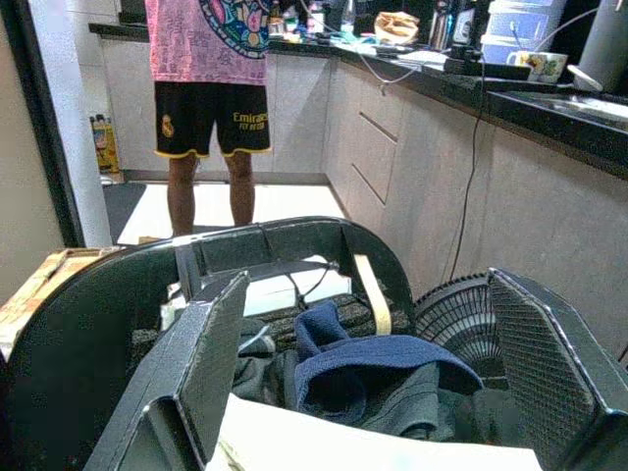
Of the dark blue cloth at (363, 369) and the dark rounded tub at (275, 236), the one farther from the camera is the dark rounded tub.
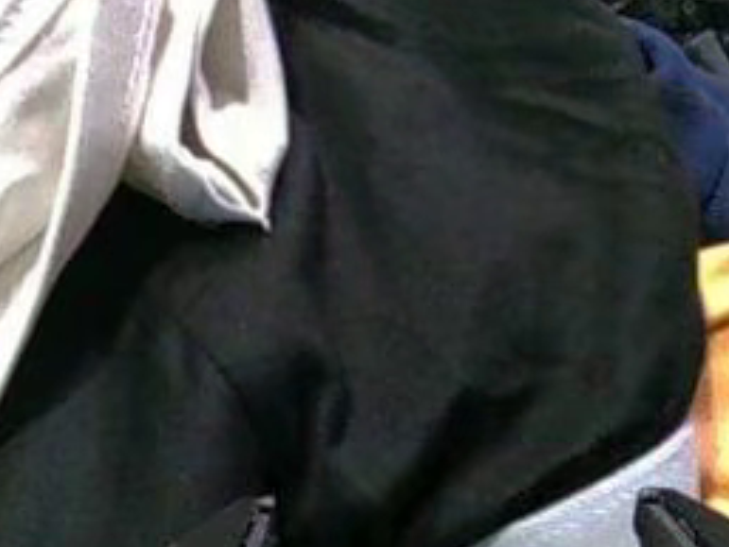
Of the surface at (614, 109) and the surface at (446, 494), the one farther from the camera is the surface at (614, 109).
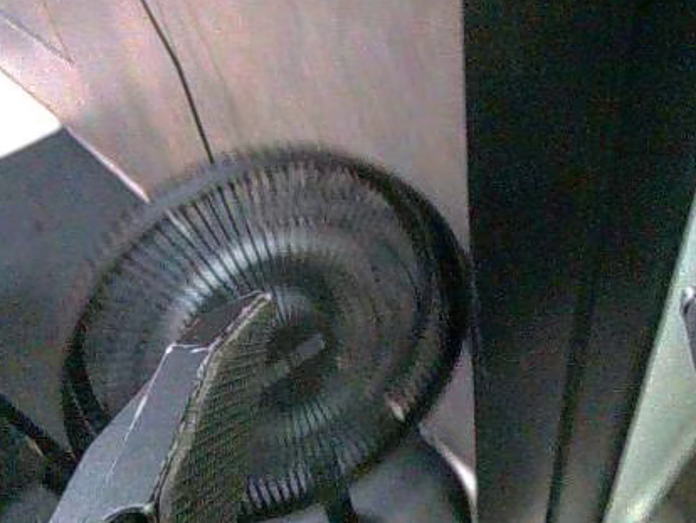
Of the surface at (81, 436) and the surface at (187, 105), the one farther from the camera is the surface at (187, 105).
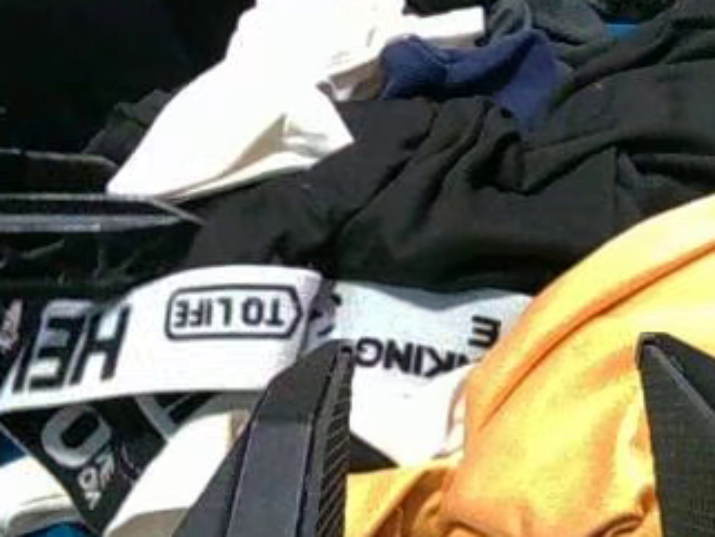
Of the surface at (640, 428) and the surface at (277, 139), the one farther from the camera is the surface at (277, 139).
